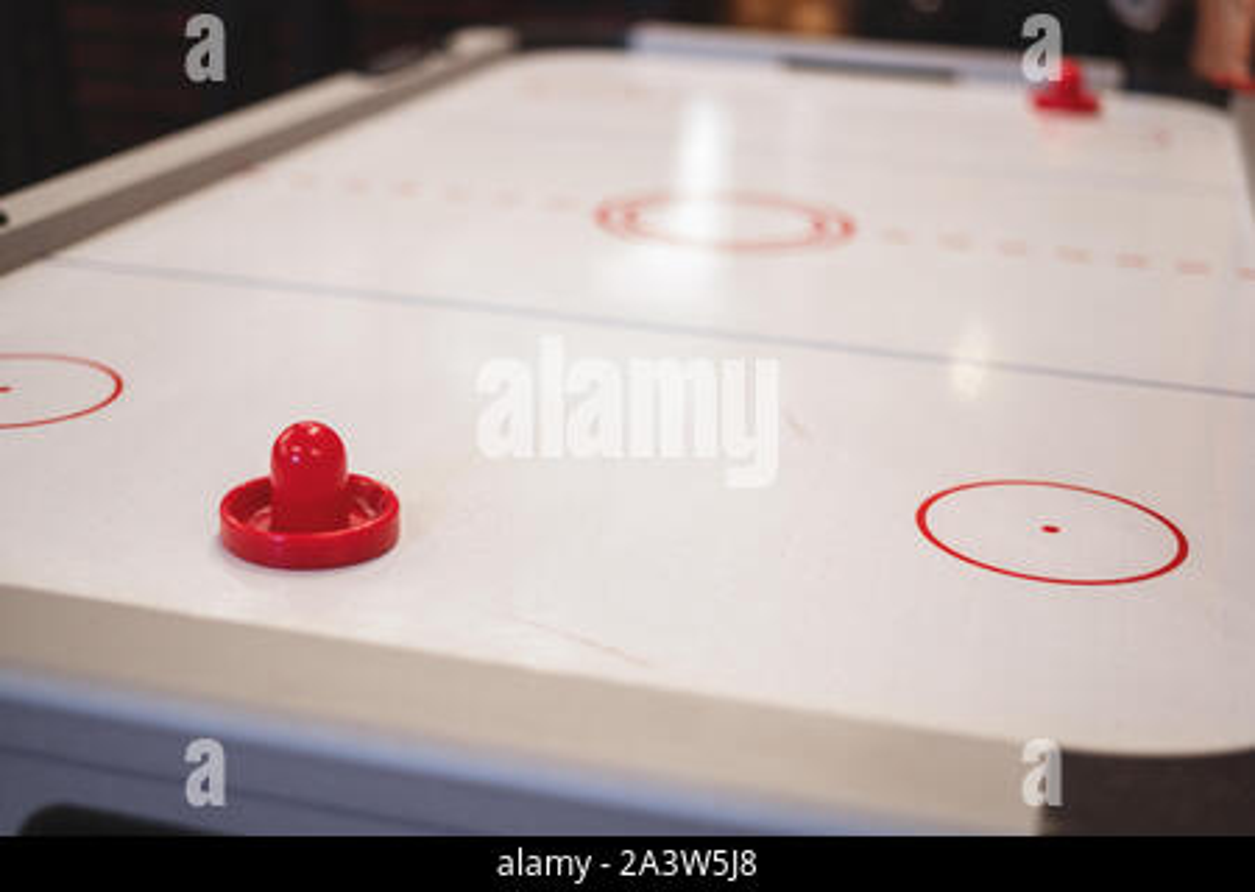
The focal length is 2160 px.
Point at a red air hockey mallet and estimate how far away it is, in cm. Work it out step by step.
Position in the image: (310, 508)
Edge pixels: (218, 511), (400, 505)
Size in pixels = √((400 - 218)² + (511 - 505)²) = 182 px
Physical size ≈ 10.0 cm
Distance from the camera = focal length × physical size / size in pixels = 2160 × 10.0 / 182 = 118.7 cm
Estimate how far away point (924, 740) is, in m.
1.037
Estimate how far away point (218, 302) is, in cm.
160.1
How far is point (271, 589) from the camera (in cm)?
116.5
